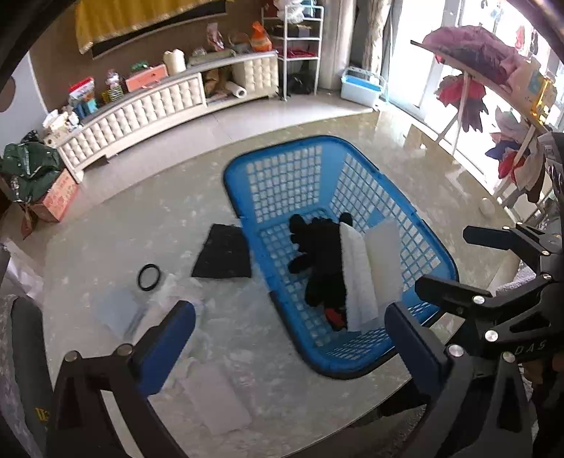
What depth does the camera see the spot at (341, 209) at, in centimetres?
33.3
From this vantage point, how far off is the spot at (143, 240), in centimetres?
34.3
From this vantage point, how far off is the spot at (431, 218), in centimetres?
36.1
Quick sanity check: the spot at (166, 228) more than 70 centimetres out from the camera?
no
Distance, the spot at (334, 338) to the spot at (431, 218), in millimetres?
292
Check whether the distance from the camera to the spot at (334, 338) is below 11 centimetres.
no
